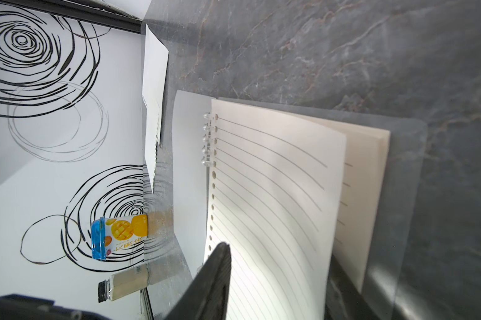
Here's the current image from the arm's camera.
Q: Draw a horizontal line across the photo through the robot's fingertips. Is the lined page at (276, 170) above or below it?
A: above
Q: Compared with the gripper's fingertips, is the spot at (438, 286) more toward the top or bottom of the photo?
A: bottom
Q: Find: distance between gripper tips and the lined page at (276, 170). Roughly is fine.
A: 4 cm
